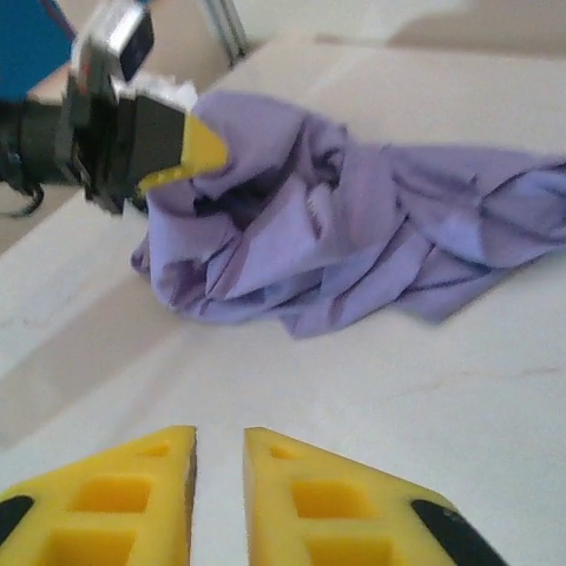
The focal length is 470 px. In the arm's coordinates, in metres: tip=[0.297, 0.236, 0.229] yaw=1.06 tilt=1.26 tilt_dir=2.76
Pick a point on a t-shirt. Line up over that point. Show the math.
T-shirt: at (347, 224)
Going straight down, the gripper lands: below the picture
Error right in the picture: about 0.039 m
Error up in the picture: about 0.227 m
Picture right, in the arm's axes = (cos(yaw), sin(yaw)) = (cos(1.06), sin(1.06)) = (0.489, 0.872)
Picture up, in the arm's axes = (-sin(yaw), cos(yaw)) = (-0.872, 0.489)
Move = error right * picture right + error up * picture up = 0.039 * (0.489, 0.872) + 0.227 * (-0.872, 0.489) = (-0.179, 0.145) m
Target = tip + move = (0.297, 0.236) + (-0.179, 0.145) = (0.118, 0.381) m
Length of the move = sqrt((-0.179)^2 + 0.145^2) = 0.230 m
Lined up before the move (within 0.02 m)? 0.230 >= 0.02, so no
